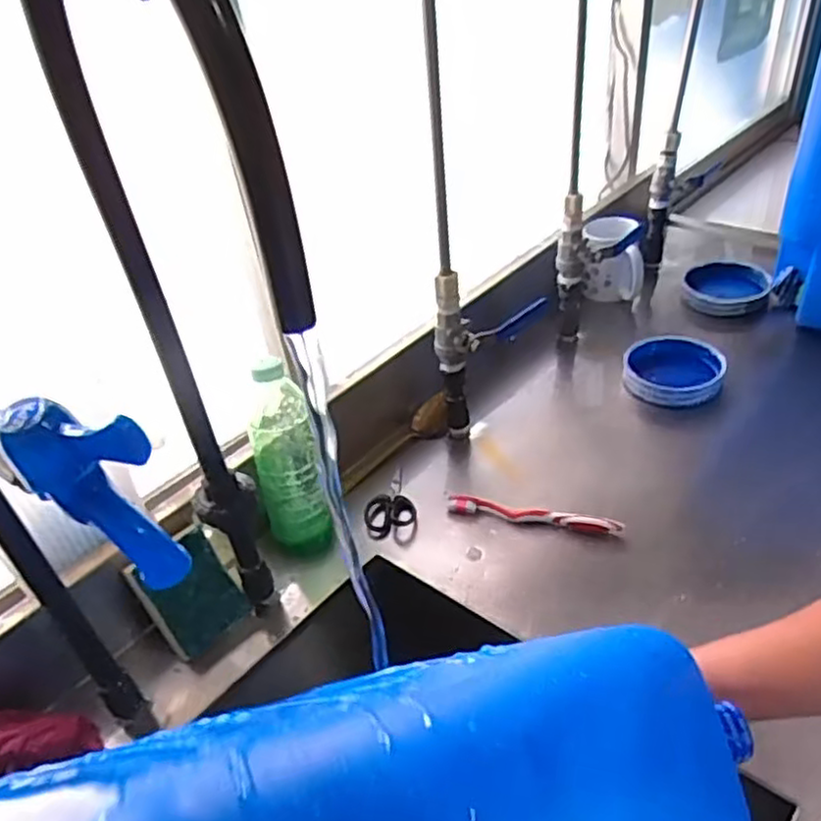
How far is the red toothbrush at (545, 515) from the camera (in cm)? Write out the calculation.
Edges: (447, 502), (623, 531)
True size across the line of sight ≈ 18.6 cm
Size in the image = sqrt((623 - 447)^2 + (531 - 502)^2) = 178 px
Focal length ≈ 710 px
Distance = focal length * true size / size in the image = 710 * 18.6 / 178 = 74.2 cm
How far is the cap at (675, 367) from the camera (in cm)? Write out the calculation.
Edges: (622, 371), (726, 371)
True size across the line of sight ≈ 13.0 cm
Size in the image = 726 - 622 = 104 px
Distance = focal length * true size / size in the image = 710 * 13.0 / 104 = 88.8 cm
